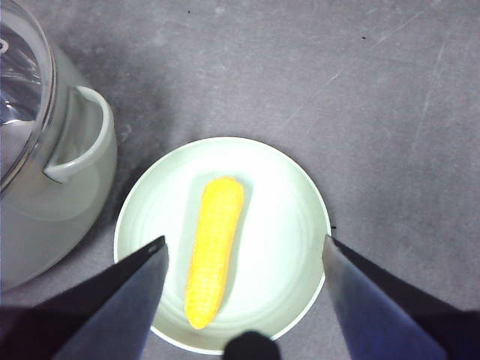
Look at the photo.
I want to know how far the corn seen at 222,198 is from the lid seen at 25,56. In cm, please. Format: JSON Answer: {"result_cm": 21.8}
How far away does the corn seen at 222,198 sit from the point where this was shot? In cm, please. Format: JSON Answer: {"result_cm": 31.3}
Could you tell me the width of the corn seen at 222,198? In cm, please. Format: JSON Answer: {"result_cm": 3.1}
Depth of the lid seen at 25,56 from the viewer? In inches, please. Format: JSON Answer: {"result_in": 12.0}
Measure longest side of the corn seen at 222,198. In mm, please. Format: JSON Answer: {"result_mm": 136}
